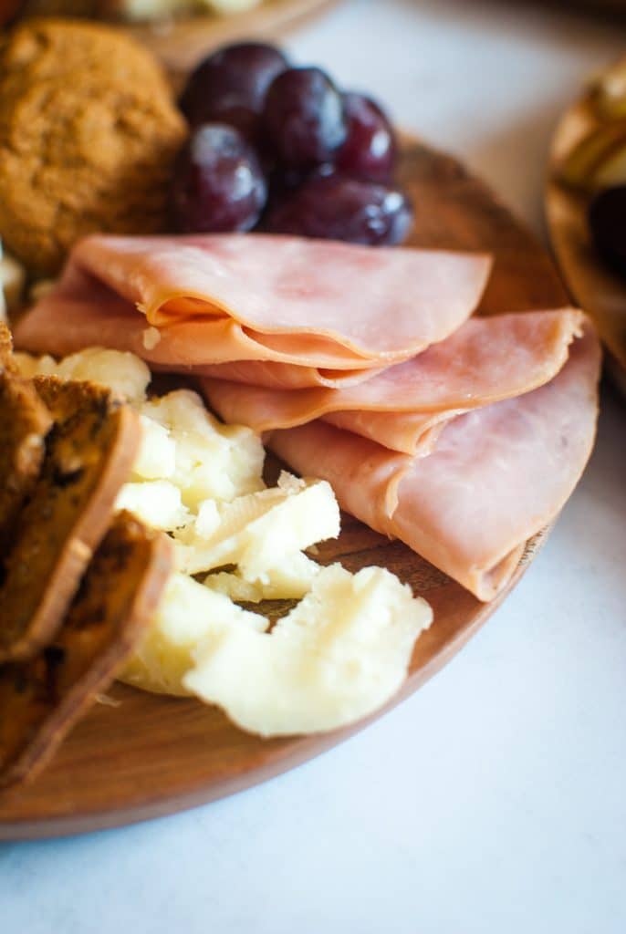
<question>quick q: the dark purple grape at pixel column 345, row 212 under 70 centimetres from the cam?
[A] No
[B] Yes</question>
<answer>B</answer>
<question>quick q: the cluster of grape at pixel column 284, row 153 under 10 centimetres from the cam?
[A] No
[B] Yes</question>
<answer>A</answer>
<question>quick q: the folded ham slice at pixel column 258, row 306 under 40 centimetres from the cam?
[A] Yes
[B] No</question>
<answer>A</answer>
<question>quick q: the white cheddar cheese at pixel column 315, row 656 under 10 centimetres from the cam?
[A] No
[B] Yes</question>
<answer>A</answer>
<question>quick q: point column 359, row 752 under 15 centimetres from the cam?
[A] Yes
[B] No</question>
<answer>B</answer>
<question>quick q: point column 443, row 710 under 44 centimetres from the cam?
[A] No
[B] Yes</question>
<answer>B</answer>
